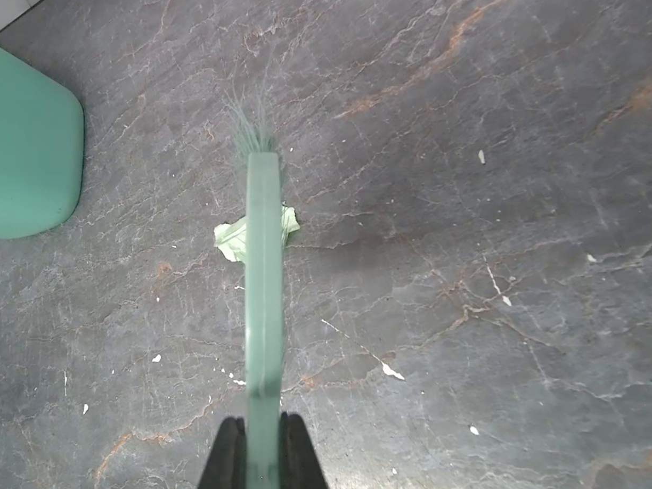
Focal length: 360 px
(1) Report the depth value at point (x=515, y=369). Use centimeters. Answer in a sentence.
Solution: The estimated depth of point (x=515, y=369) from the camera is 24.4 centimetres.
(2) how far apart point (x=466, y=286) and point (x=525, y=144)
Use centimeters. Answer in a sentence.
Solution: A straight line from point (x=466, y=286) to point (x=525, y=144) would be 9.4 centimetres long.
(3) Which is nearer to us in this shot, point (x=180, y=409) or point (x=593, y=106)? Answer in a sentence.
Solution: Checking point (x=180, y=409) against point (x=593, y=106), the one with less depth is point (x=593, y=106).
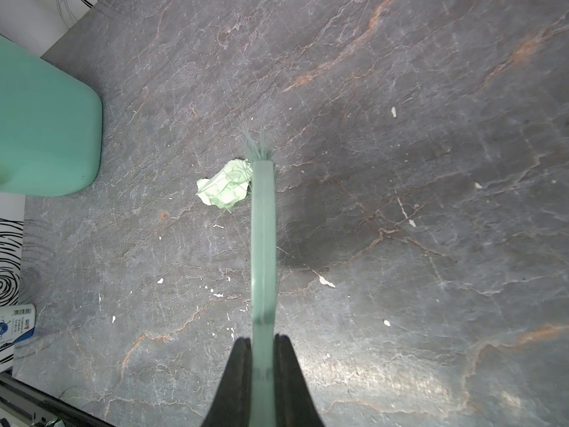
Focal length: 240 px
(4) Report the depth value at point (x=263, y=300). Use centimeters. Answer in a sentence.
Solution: The estimated depth of point (x=263, y=300) from the camera is 8.3 centimetres.
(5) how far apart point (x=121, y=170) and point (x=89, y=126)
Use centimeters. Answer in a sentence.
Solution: A straight line from point (x=121, y=170) to point (x=89, y=126) would be 8.9 centimetres long.
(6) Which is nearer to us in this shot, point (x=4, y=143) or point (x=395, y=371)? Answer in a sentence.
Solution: Checking point (x=4, y=143) against point (x=395, y=371), the one with less depth is point (x=395, y=371).
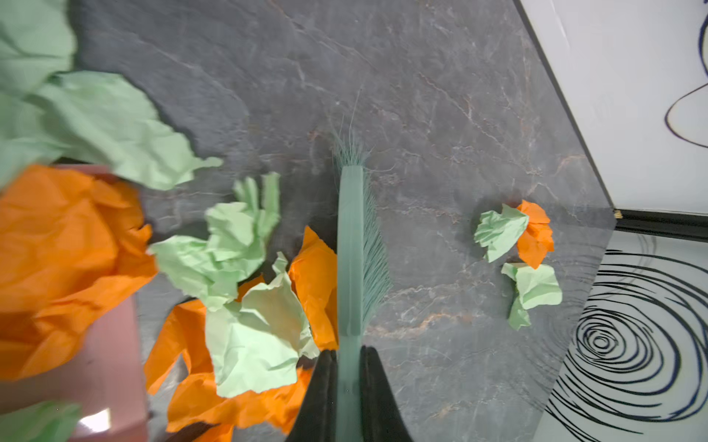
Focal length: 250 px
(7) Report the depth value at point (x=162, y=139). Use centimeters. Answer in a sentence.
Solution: The estimated depth of point (x=162, y=139) from the camera is 13.0 centimetres.
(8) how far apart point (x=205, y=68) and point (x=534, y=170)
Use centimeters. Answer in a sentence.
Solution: A straight line from point (x=205, y=68) to point (x=534, y=170) would be 34.2 centimetres long.
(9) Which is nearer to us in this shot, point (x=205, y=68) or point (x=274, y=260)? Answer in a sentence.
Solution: Checking point (x=205, y=68) against point (x=274, y=260), the one with less depth is point (x=205, y=68).
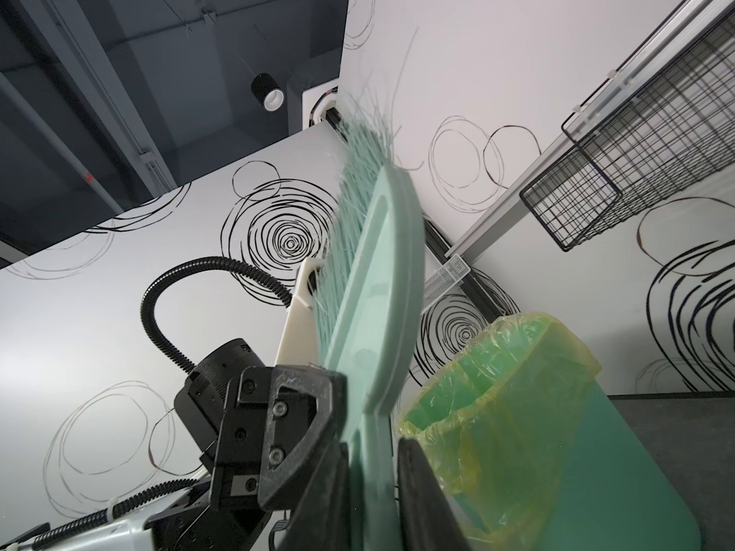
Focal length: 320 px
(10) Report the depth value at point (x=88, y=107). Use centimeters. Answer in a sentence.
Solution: The estimated depth of point (x=88, y=107) from the camera is 216.1 centimetres.
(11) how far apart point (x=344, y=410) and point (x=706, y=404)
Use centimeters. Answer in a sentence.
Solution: A straight line from point (x=344, y=410) to point (x=706, y=404) would be 63.1 centimetres long.
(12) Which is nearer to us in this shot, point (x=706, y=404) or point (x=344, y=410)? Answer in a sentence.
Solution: Checking point (x=706, y=404) against point (x=344, y=410), the one with less depth is point (x=344, y=410).
